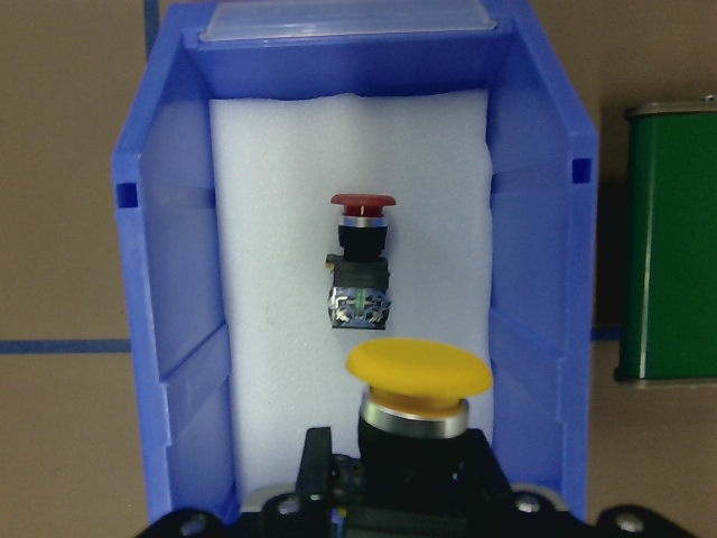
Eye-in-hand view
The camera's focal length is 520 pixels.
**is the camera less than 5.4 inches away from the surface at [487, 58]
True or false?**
false

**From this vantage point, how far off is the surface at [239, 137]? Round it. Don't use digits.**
thirteen inches

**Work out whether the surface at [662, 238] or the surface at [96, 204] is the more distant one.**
the surface at [96, 204]

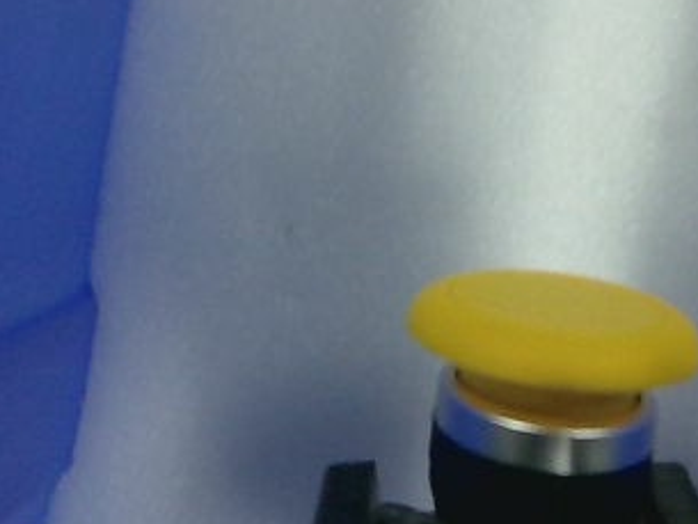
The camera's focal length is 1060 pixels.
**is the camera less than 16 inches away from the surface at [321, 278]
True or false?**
true

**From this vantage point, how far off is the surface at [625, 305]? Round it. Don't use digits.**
six inches

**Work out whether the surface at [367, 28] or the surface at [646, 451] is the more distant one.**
the surface at [367, 28]

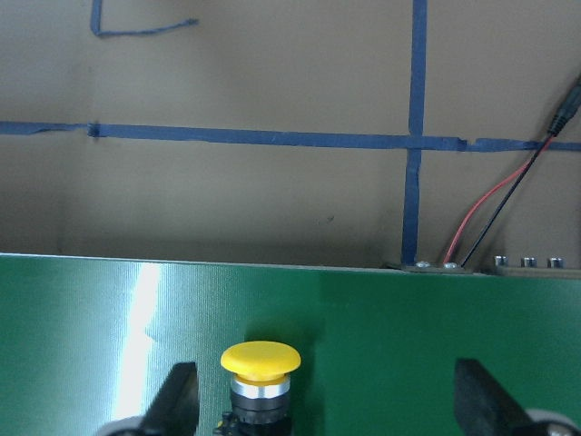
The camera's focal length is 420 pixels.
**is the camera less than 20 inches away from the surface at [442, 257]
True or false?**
true

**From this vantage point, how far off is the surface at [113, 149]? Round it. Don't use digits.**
twelve inches

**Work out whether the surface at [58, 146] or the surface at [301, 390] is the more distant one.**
the surface at [58, 146]

